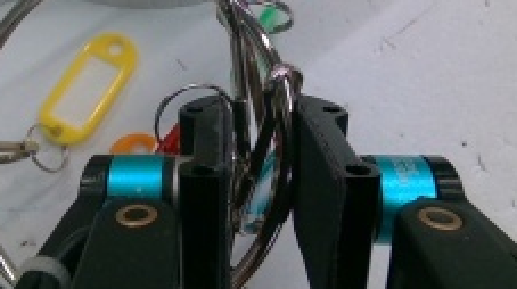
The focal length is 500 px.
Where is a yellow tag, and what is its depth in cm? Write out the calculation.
Location: (76, 108)
Edges: (52, 140), (124, 38)
Size in the image = √((124 - 52)² + (140 - 38)²) = 125 px
Physical size ≈ 4.8 cm
Distance from the camera = focal length × physical size / size in the image = 500 × 4.8 / 125 = 19.2 cm
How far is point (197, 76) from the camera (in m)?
0.190
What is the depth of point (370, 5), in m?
0.200
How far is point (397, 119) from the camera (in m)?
0.184
